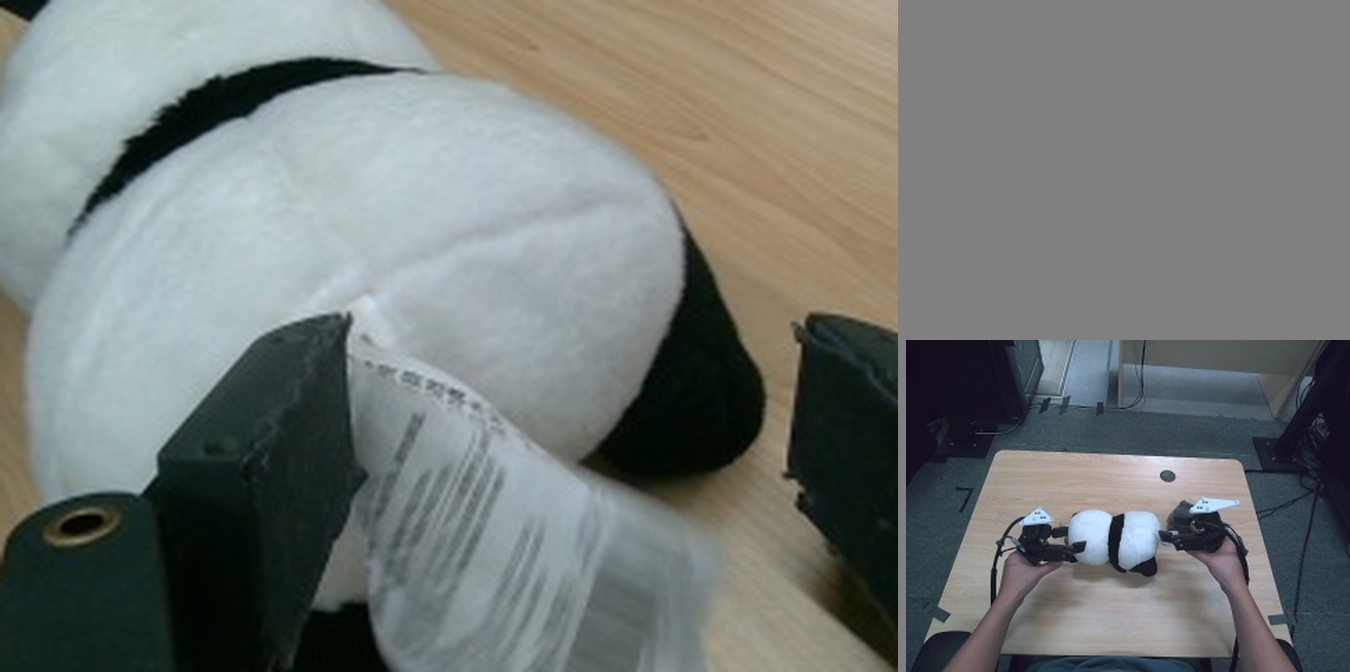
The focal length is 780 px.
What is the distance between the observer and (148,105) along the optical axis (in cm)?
19.4

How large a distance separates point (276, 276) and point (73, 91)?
0.10m

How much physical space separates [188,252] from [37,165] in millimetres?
81

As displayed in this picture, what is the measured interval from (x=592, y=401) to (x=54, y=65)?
6.41 inches

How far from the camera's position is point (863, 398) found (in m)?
0.08

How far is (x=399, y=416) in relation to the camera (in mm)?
109

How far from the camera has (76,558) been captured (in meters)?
0.06

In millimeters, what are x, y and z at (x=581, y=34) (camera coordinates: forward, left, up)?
(353, -62, 140)

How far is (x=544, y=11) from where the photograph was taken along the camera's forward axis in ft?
1.21

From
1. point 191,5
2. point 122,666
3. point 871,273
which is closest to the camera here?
point 122,666

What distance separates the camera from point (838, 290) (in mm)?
243

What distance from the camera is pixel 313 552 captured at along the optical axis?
85mm

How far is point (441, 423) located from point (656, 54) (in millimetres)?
275

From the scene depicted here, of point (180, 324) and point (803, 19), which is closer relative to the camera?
point (180, 324)

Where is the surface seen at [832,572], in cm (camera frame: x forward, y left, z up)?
(19.3, -9.8, -6.1)

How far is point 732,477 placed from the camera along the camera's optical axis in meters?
0.21

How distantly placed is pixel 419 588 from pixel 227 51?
14.0 cm

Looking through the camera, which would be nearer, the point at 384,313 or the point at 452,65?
the point at 384,313

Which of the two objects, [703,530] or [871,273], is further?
[871,273]

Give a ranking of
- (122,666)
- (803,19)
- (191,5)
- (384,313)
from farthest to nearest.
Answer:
1. (803,19)
2. (191,5)
3. (384,313)
4. (122,666)

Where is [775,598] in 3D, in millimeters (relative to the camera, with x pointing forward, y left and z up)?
(192, -83, -67)

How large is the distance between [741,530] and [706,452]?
0.02 m

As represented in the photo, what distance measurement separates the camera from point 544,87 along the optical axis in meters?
0.34
